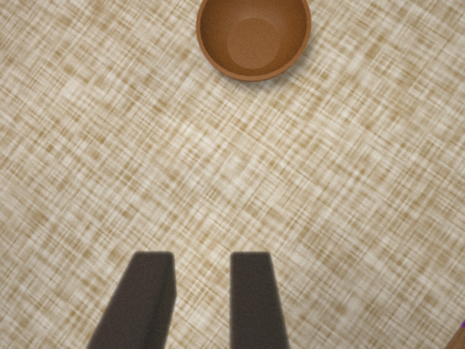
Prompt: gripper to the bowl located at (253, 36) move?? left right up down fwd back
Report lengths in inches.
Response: 1.0 inches right, then 2.7 inches up, then 7.9 inches forward

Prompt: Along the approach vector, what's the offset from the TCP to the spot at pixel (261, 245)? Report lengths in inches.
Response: 5.4 inches

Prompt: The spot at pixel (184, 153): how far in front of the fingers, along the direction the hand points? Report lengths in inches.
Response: 6.7 inches

